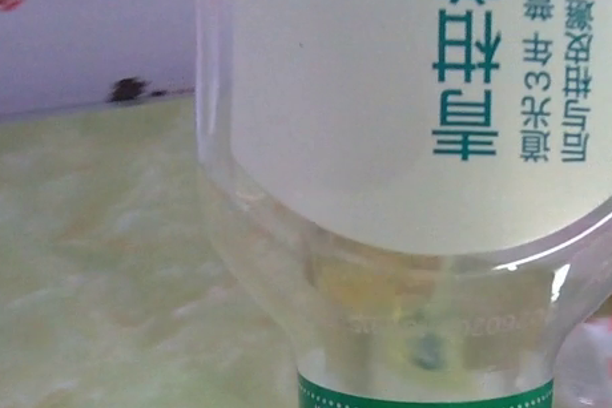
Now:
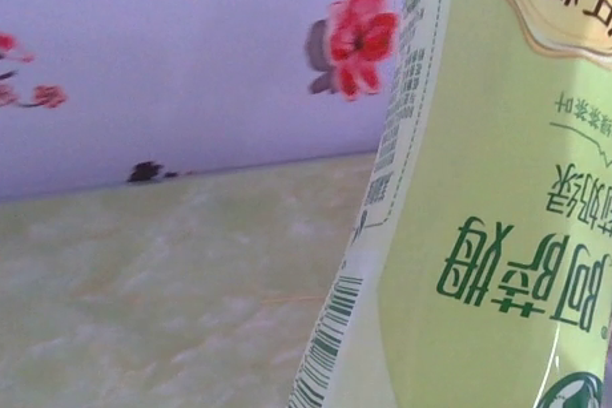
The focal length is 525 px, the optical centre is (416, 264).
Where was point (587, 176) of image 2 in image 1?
moved
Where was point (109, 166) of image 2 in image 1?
[86, 84]
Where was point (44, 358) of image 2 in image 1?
[29, 312]
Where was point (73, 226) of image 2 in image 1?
[49, 157]
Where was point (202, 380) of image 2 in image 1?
[207, 337]
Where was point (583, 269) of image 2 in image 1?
moved
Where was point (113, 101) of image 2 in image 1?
[82, 4]
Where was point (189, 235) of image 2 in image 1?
[183, 168]
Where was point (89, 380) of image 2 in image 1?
[81, 338]
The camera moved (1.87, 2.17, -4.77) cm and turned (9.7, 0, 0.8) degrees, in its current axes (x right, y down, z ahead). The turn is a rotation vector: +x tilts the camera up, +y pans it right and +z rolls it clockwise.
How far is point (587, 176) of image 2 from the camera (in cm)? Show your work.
Same point in image 1: it moved, so can't triangulate
Estimated depth ≈ 7.6 cm
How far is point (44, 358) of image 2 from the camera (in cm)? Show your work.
Same point in image 1: (29, 312)
Lens distortion: small
With the camera's turn undone = (29, 312) rotated by (-9.7, 0, -0.8) degrees = (18, 410)
Parallax in y = 410 − 358 = 52 px
Pixels from centre = 410 − 264 = 146 px
Depth = (focal length × move down − pixels from centre × move ahead) / parallax = (525 × 2.17 − 146 × (-4.77)) / 52 = (1139.25 − (-696.42)) / 52 = 1835.67 / 52 = 35.3 cm
